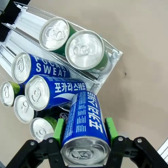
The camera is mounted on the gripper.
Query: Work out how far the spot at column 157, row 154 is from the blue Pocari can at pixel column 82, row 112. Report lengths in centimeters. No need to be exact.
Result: 9 cm
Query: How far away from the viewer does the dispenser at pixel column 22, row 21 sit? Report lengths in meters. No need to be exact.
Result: 0.36 m
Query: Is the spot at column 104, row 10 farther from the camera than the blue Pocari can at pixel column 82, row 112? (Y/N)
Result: Y
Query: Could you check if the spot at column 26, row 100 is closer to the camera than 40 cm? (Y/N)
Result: Y
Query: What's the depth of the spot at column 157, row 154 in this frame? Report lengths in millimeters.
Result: 77 mm
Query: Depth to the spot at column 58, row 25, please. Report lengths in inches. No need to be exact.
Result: 7 in
